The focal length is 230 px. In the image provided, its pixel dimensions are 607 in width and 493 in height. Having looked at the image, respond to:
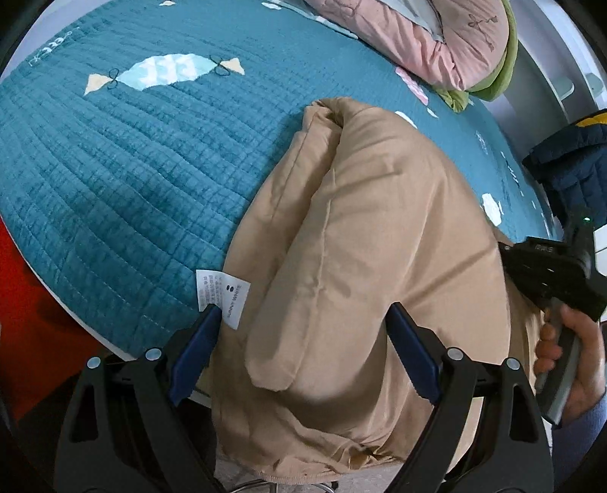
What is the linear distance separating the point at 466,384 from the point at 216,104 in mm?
219

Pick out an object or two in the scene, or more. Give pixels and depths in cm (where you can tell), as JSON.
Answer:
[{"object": "teal quilted bed cover", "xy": [133, 171], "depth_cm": 11.2}, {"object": "dark blue jacket", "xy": [569, 167]}, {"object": "white care label", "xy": [224, 296], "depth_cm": 11.5}, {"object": "tan padded garment", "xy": [364, 235], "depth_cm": 10.1}]

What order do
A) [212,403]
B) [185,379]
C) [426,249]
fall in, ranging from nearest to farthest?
[185,379], [212,403], [426,249]

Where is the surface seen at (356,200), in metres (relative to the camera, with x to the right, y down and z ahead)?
(0.024, -0.021, 0.105)

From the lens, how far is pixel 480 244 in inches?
5.37

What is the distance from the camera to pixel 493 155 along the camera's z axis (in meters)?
0.434

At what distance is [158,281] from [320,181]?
11.0 cm

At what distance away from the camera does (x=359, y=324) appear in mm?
93

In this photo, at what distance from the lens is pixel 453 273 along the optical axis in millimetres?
125

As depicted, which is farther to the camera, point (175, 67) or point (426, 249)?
point (175, 67)

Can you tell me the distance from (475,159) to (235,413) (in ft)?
1.698

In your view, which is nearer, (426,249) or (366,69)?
(426,249)

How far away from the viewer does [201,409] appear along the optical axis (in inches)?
3.77

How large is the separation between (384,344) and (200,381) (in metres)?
0.097

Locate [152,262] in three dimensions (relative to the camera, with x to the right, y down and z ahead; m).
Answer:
(-0.082, 0.010, 0.107)

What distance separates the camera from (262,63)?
18.8cm

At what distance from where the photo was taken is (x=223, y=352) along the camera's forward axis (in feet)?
0.342

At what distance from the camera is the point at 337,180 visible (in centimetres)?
11.2
